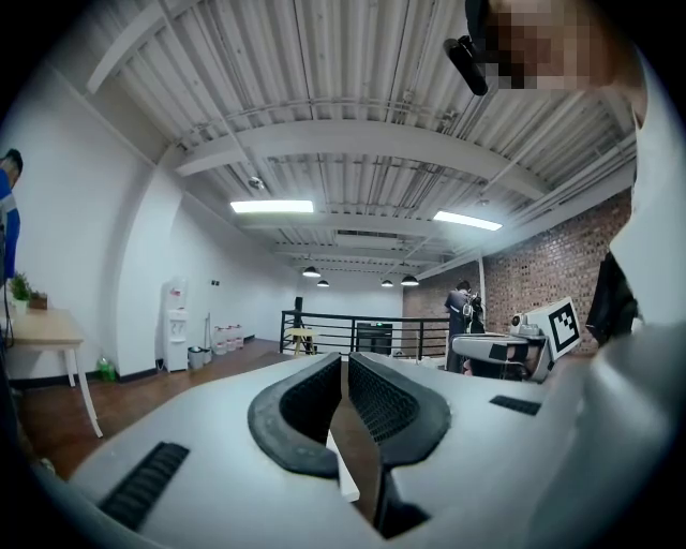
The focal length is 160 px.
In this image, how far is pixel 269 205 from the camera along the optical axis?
196.2cm

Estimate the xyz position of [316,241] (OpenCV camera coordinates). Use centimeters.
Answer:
(-85.0, -100.2, 487.3)

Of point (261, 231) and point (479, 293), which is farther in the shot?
point (261, 231)

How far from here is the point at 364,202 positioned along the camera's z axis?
2.809 meters

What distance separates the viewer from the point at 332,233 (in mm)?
4235

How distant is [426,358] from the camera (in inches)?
102.62

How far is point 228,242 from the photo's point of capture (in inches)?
116.93

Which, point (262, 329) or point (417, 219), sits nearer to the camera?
point (417, 219)

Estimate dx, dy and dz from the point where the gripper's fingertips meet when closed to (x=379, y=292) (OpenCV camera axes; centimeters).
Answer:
(120.7, 56.1, 529.3)

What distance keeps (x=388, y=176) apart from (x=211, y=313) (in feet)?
12.826

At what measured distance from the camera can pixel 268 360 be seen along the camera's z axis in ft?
3.340

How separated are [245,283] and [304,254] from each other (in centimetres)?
202.1

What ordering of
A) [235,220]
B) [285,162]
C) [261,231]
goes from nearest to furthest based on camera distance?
[285,162], [235,220], [261,231]

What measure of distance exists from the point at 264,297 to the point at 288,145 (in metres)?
4.303

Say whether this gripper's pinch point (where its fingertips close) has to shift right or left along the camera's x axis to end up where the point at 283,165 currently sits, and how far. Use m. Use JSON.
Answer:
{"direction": "left", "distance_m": 0.880}

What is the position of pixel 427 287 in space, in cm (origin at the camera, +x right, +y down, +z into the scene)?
(302.3, 50.0, 550.5)

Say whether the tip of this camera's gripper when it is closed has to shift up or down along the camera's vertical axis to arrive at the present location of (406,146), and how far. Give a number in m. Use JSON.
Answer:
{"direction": "up", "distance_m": 1.339}

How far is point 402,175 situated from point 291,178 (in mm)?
1695

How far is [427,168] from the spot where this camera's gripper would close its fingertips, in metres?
2.575

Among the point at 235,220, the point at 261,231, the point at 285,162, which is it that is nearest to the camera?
the point at 285,162

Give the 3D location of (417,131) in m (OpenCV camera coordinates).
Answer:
(0.772, -1.512, 1.284)

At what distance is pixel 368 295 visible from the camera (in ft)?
17.713

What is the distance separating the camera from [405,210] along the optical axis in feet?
9.619

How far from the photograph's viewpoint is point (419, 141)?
129.5 centimetres

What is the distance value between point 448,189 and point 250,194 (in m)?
3.471

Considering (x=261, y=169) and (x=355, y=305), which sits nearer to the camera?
(x=261, y=169)

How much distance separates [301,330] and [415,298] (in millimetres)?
4418
